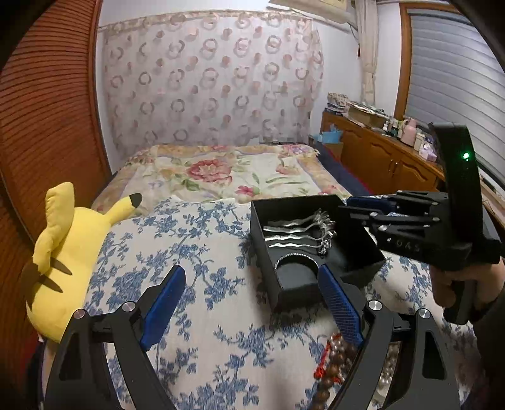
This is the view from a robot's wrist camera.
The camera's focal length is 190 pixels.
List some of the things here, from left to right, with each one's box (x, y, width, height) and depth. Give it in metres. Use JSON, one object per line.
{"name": "floral bedspread", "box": [85, 199, 394, 211], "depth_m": 0.154}
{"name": "floral bedspread", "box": [92, 145, 258, 70], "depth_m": 0.969}
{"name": "patterned curtain", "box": [103, 11, 220, 146], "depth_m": 1.547}
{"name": "black box", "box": [250, 195, 135, 117], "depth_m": 0.222}
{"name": "silver spoon", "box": [265, 230, 71, 12], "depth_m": 0.257}
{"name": "silver spoon", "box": [268, 239, 63, 16], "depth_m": 0.250}
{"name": "blue tissue box", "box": [313, 124, 30, 20], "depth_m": 1.719}
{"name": "wooden cabinet", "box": [321, 112, 122, 82], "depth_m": 1.277}

